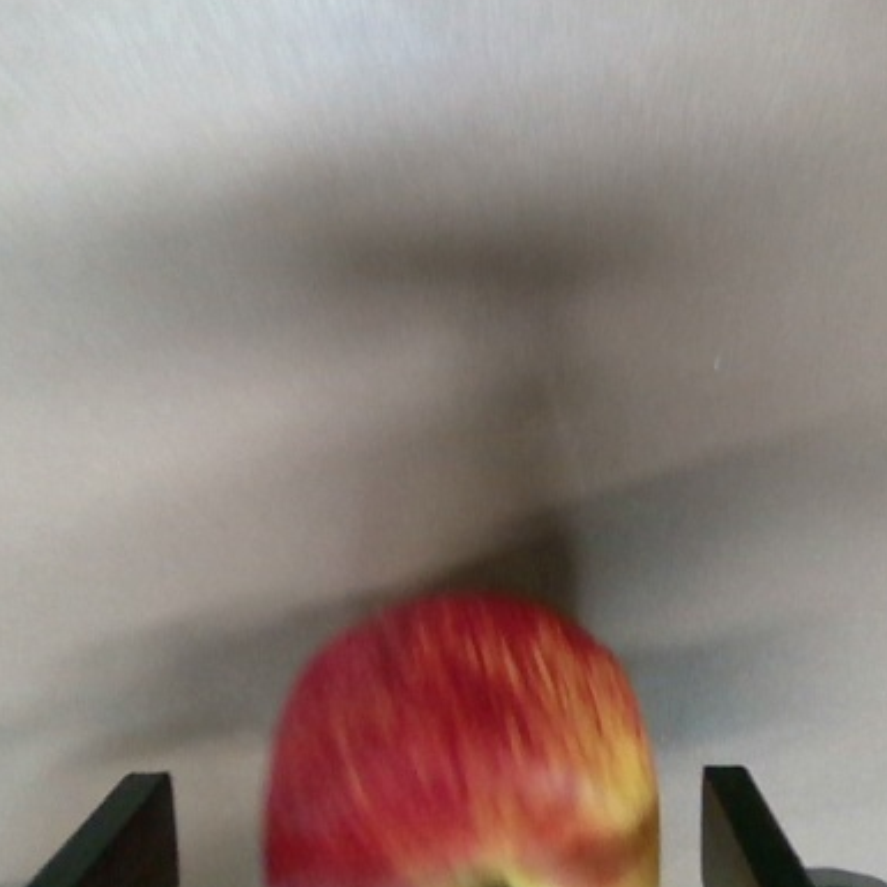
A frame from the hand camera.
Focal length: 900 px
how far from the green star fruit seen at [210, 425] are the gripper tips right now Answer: green star fruit not visible
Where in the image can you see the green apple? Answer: green apple not visible
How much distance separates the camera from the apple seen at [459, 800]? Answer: around 129 mm
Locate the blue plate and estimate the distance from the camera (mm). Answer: not in the image
